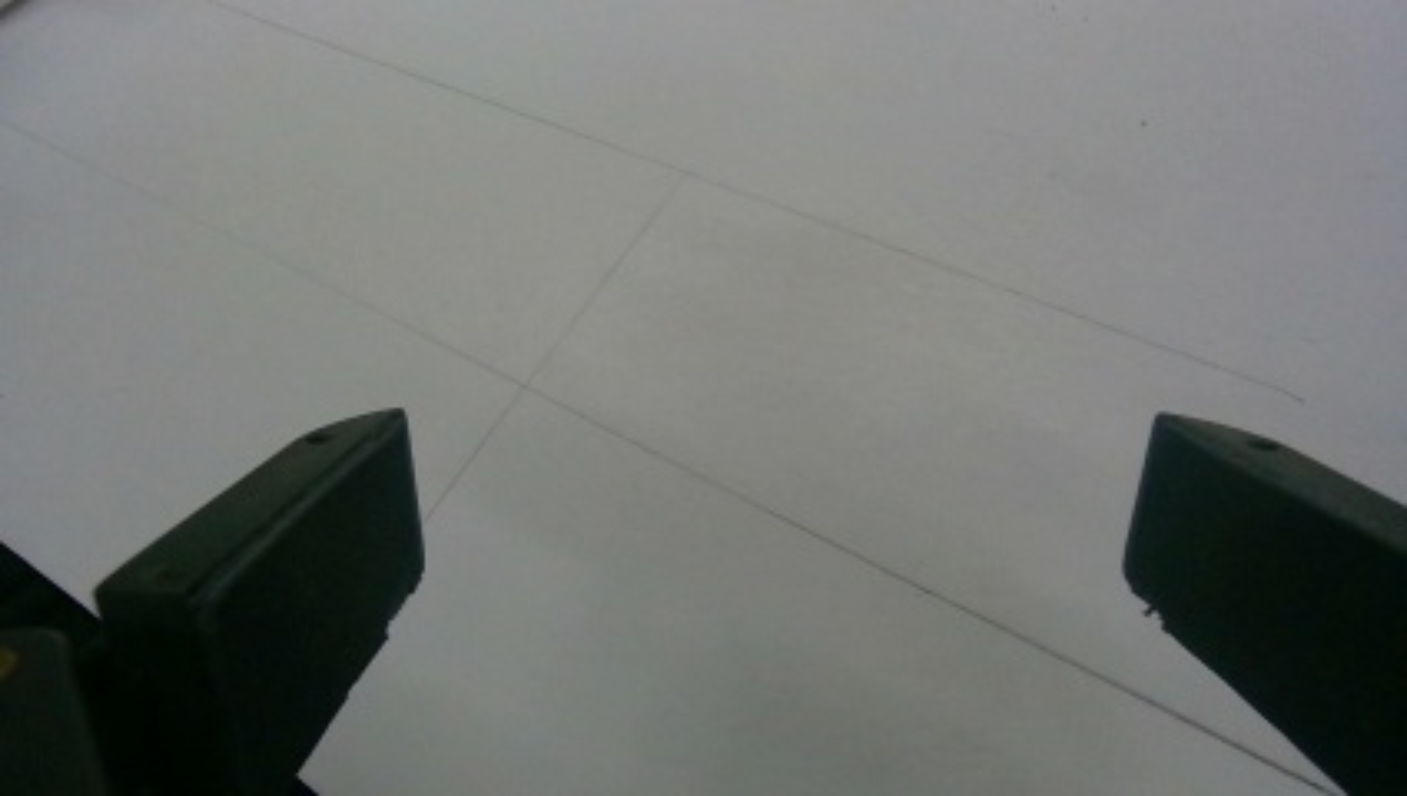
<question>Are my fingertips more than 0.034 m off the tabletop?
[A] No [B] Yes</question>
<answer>B</answer>
